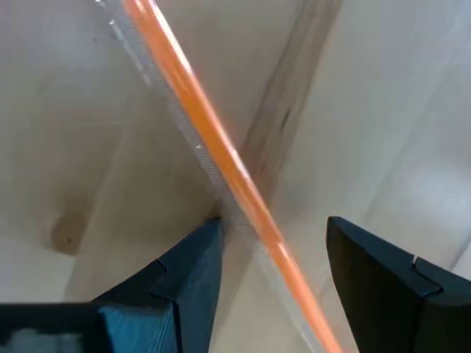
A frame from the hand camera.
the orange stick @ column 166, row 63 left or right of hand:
Left.
